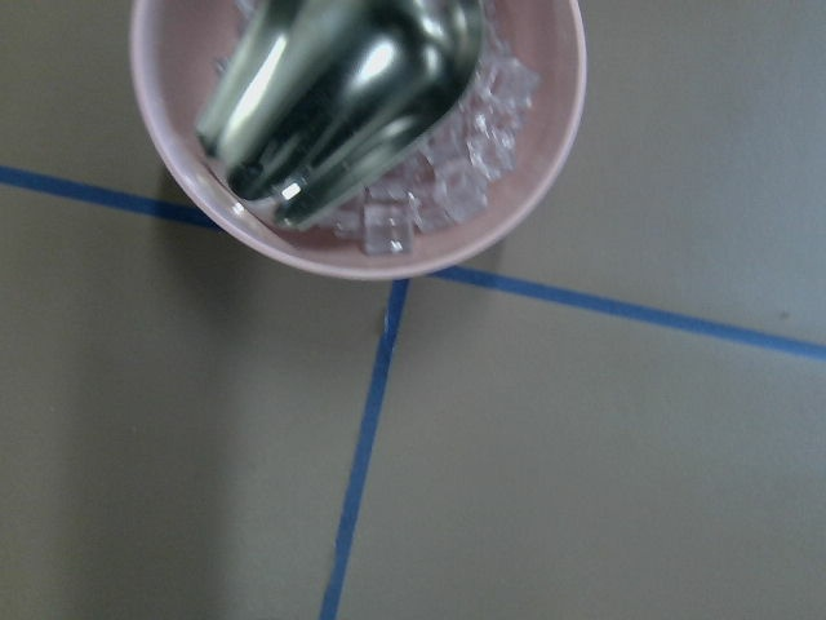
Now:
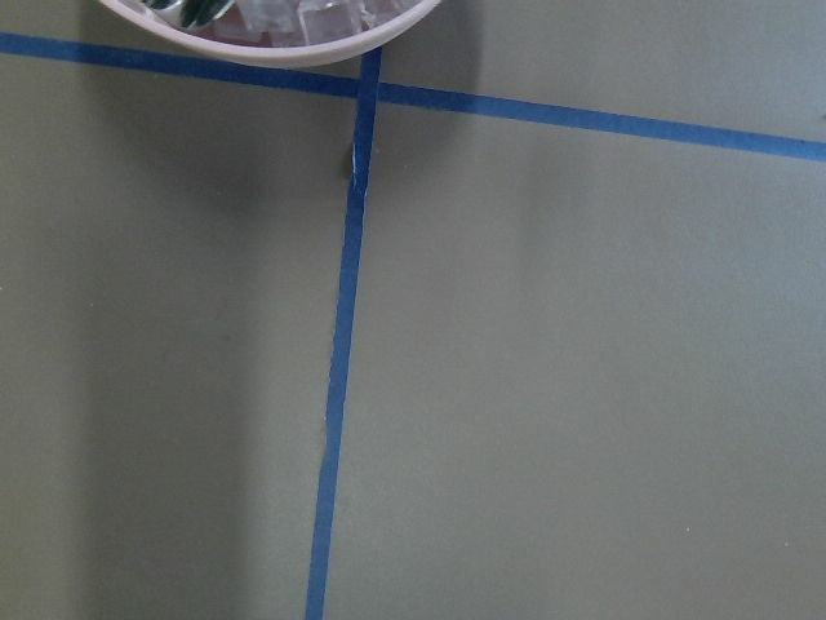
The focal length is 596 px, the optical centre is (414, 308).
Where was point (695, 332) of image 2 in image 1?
[664, 490]
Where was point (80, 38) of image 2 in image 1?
[159, 197]
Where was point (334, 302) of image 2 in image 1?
[356, 442]
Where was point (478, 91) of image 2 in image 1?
[498, 271]
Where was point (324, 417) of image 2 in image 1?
[335, 545]
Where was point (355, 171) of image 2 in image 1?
[386, 329]
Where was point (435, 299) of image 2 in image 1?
[444, 445]
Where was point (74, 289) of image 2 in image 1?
[122, 414]
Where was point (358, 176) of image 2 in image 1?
[388, 334]
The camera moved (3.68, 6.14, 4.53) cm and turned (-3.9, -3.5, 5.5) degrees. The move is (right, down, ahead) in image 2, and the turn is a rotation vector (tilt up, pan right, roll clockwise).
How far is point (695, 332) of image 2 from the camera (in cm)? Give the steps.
In image 1: (664, 490)
Lens distortion: small
With the camera's turn undone = (664, 490) rotated by (3.9, 3.5, -5.5) degrees = (718, 424)
Parallax in y = 424 - 332 = 92 px
Pixels from centre = 424 - 308 = 116 px
Depth = (focal length * move down - pixels from centre * move ahead) / parallax = (596 * 6.14 - 116 * 4.53) / 92 = (3659.44 - 525.48) / 92 = 3133.96 / 92 = 34.1 cm
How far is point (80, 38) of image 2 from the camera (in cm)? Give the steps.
In image 1: (159, 197)
Lens distortion: small
With the camera's turn undone = (159, 197) rotated by (3.9, 3.5, -5.5) degrees = (187, 181)
Parallax in y = 181 - 38 = 143 px
Pixels from centre = 181 - 308 = -127 px
Depth = (focal length * move down - pixels from centre * move ahead) / parallax = (596 * 6.14 - (-127) * 4.53) / 143 = (3659.44 - (-575.31)) / 143 = 4234.75 / 143 = 29.6 cm
